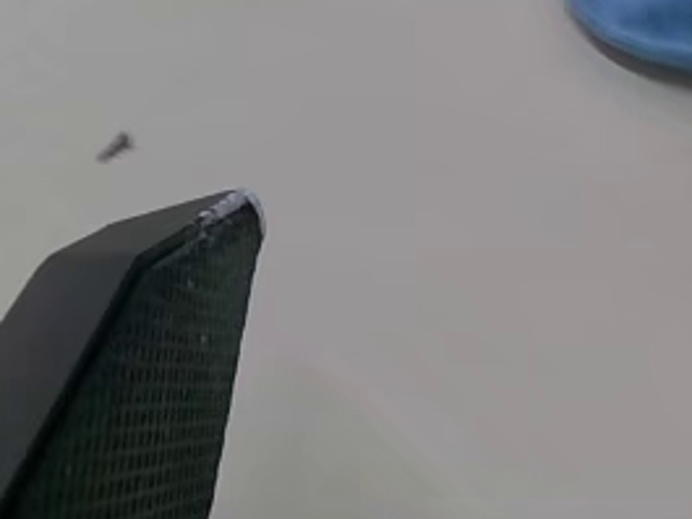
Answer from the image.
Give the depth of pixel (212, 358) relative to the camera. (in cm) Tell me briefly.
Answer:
From the lens, pixel (212, 358) is about 9.4 cm away.
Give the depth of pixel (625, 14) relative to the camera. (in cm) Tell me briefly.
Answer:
From the lens, pixel (625, 14) is about 18.8 cm away.
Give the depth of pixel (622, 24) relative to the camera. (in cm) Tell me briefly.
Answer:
From the lens, pixel (622, 24) is about 18.6 cm away.
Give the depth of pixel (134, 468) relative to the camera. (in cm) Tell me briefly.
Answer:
From the lens, pixel (134, 468) is about 7.6 cm away.
